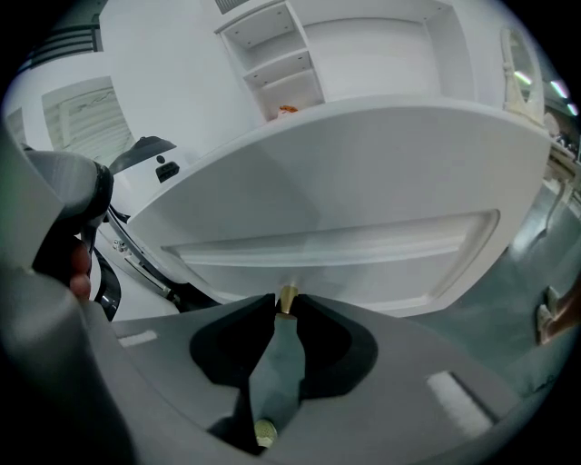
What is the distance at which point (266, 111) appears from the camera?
0.503 metres

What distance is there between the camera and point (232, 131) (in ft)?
2.136

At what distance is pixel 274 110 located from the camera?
548 millimetres

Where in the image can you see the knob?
(288, 297)

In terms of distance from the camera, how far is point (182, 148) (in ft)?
2.500
